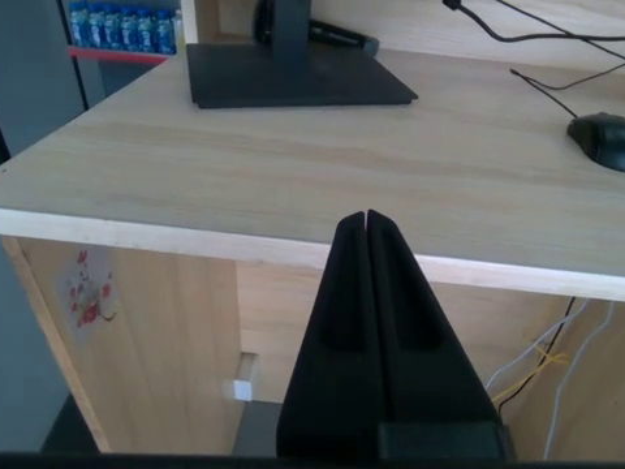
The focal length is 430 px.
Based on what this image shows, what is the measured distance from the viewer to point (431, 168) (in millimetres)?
306

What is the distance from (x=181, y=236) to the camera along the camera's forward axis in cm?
23.0

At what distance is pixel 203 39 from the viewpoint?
523mm

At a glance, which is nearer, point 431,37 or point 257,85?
point 257,85

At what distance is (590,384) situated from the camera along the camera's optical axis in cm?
74.4

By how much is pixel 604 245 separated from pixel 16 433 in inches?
48.22

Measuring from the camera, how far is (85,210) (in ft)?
0.775

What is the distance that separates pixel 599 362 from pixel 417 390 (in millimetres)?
853

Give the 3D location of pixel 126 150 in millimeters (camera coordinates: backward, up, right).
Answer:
(-298, 57, -128)

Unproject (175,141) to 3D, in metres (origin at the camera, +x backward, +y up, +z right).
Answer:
(-0.314, 0.067, -0.101)

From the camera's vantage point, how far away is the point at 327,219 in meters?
0.245

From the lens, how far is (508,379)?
0.933m

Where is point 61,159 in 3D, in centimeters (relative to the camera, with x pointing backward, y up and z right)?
(-27.9, 4.8, -16.2)

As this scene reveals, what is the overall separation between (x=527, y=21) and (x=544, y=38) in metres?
0.034

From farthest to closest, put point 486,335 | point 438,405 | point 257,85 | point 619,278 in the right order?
point 486,335 > point 257,85 > point 619,278 > point 438,405

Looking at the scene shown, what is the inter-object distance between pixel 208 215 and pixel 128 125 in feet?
0.470

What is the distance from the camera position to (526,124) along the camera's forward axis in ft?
1.293

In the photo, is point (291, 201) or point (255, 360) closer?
point (291, 201)

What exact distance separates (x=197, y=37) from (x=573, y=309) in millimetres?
807

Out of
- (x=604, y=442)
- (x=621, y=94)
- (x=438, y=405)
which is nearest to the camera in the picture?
(x=438, y=405)

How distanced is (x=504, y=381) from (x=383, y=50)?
0.770 meters

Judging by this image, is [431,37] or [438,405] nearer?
[438,405]

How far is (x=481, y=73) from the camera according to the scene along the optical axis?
1.712 feet
